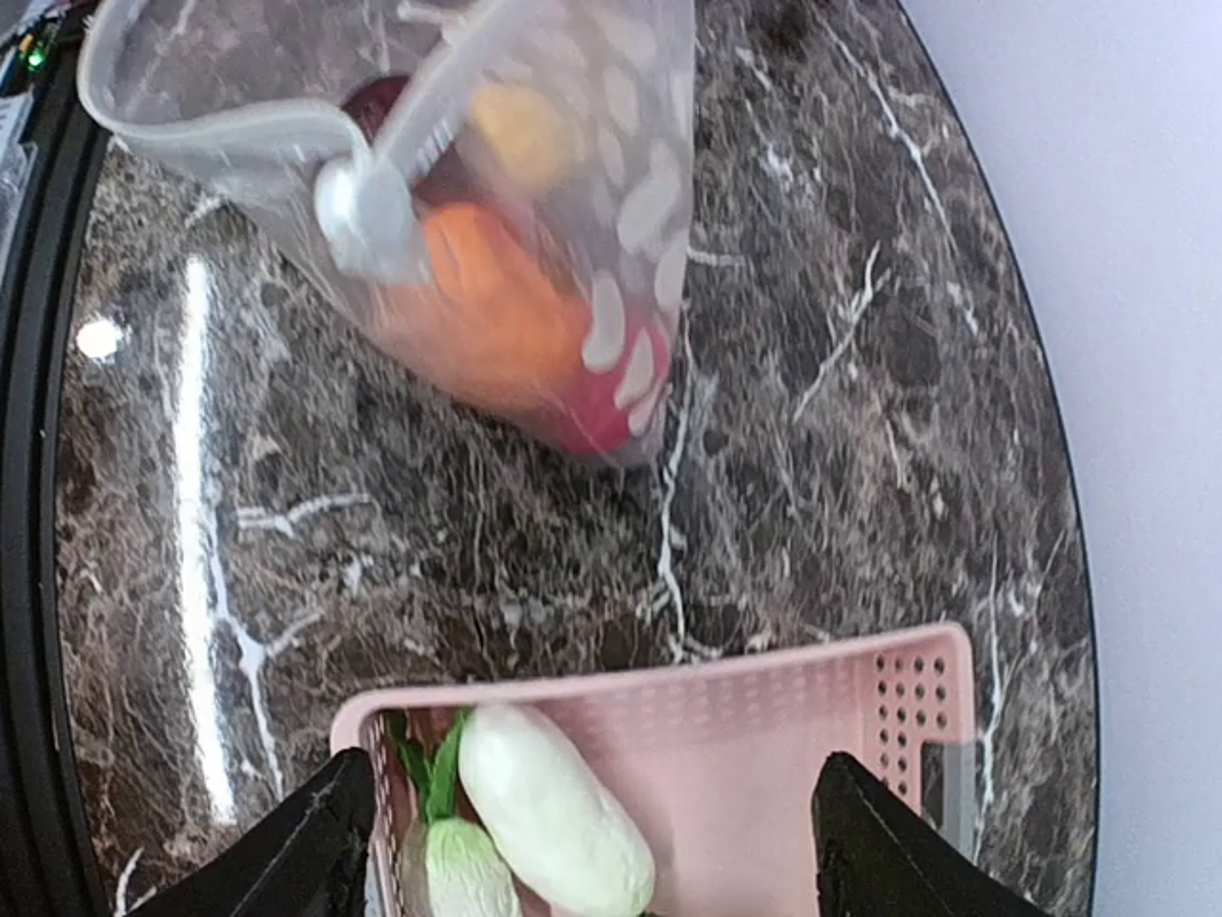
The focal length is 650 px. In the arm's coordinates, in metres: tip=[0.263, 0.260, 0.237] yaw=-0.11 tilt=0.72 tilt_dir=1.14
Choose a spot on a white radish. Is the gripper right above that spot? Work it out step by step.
White radish: pixel (554, 812)
Where the gripper would land: (492, 688)
Error right in the picture ≈ 0.030 m
Error up in the picture ≈ -0.060 m
Picture right, in the arm's axes = (cos(yaw), sin(yaw)) = (cos(-0.11), sin(-0.11)) = (0.994, -0.110)
Picture up, in the arm's axes = (-sin(yaw), cos(yaw)) = (0.110, 0.994)
Move = error right * picture right + error up * picture up = 0.030 * (0.994, -0.110) + (-0.060) * (0.110, 0.994) = (0.023, -0.063) m
Goal = tip + move = (0.263, 0.260) + (0.023, -0.063) = (0.286, 0.197) m
Length of the move = sqrt(0.023^2 + (-0.063)^2) = 0.067 m
Lined up (within 0.02 m)? 0.067 >= 0.02, so no
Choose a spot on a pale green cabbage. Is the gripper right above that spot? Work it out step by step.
Pale green cabbage: pixel (468, 870)
Where the gripper would land: (492, 688)
Error right in the picture ≈ -0.007 m
Error up in the picture ≈ -0.087 m
Picture right, in the arm's axes = (cos(yaw), sin(yaw)) = (cos(-0.11), sin(-0.11)) = (0.994, -0.110)
Picture up, in the arm's axes = (-sin(yaw), cos(yaw)) = (0.110, 0.994)
Move = error right * picture right + error up * picture up = -0.007 * (0.994, -0.110) + (-0.087) * (0.110, 0.994) = (-0.017, -0.086) m
Goal = tip + move = (0.263, 0.260) + (-0.017, -0.086) = (0.246, 0.174) m
Length of the move = sqrt((-0.017)^2 + (-0.086)^2) = 0.088 m
Lined up (within 0.02 m)? 0.088 >= 0.02, so no
